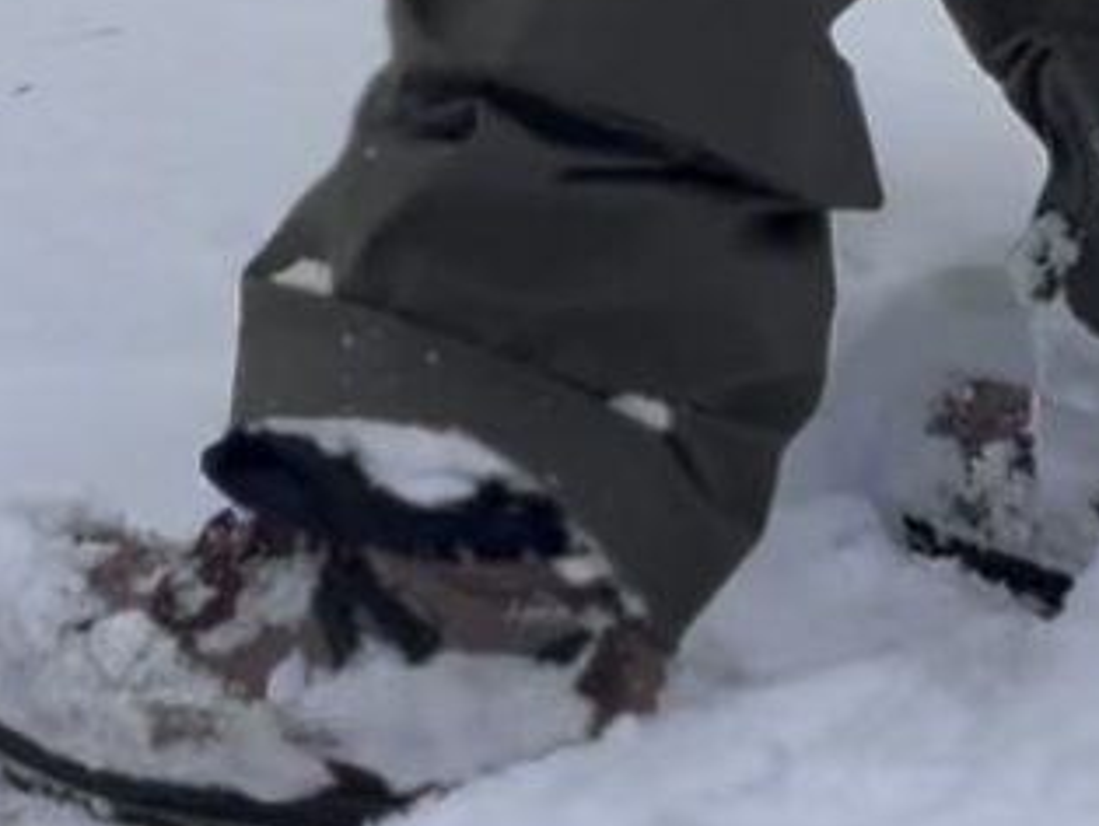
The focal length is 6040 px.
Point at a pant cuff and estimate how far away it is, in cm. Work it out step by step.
Location: (505, 421)
Edge pixels: (239, 302), (740, 558)
Apparent size = sqrt((740 - 239)^2 + (558 - 302)^2) = 563 px
True size ≈ 22.5 cm
Distance = focal length * true size / apparent size = 6040 * 22.5 / 563 = 241.4 cm
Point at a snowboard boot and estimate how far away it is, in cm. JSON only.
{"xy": [295, 642], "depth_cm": 246.2}
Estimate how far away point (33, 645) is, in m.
2.494
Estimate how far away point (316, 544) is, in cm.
247.2
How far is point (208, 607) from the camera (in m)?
2.490
